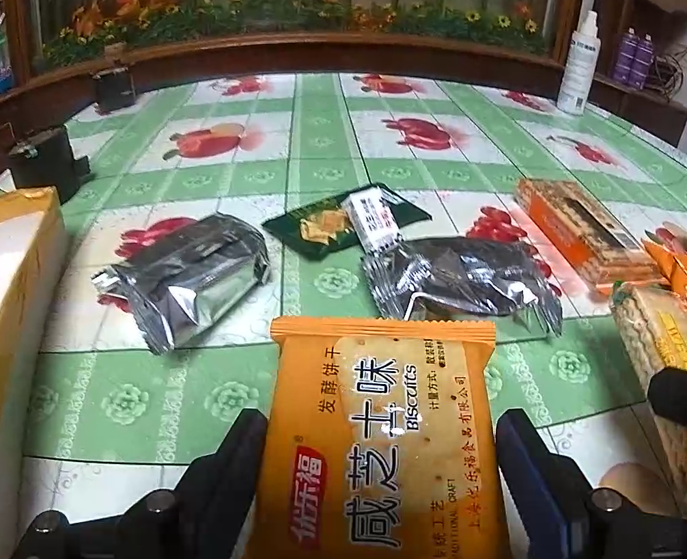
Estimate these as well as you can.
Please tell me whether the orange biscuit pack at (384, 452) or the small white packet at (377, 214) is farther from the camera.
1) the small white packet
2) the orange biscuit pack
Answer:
1
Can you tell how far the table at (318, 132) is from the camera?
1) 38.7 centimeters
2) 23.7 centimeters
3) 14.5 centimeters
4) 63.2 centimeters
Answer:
1
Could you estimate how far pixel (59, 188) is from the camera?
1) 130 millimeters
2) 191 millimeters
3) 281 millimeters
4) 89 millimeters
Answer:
3
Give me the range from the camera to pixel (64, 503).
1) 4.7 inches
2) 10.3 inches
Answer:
1
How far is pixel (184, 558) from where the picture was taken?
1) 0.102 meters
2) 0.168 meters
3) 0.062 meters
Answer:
3
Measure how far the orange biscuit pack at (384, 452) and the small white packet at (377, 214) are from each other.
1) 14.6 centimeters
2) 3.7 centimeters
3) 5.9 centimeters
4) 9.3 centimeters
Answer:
1
